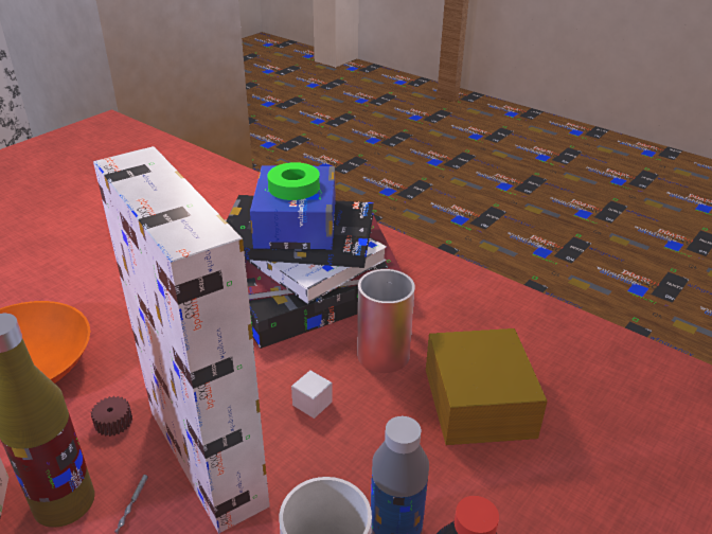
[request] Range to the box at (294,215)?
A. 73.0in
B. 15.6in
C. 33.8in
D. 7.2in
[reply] C. 33.8in
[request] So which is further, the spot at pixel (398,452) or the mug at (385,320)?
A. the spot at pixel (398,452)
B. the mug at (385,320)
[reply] B. the mug at (385,320)
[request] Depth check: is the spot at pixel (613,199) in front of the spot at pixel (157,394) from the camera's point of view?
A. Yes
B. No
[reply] B. No
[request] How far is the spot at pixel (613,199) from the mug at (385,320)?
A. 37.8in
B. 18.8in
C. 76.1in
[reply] C. 76.1in
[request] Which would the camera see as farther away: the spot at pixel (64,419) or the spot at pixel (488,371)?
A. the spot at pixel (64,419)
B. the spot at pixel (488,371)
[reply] B. the spot at pixel (488,371)
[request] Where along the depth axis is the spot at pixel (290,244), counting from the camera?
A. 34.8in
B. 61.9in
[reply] A. 34.8in
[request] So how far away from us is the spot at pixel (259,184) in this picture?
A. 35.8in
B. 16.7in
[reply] A. 35.8in
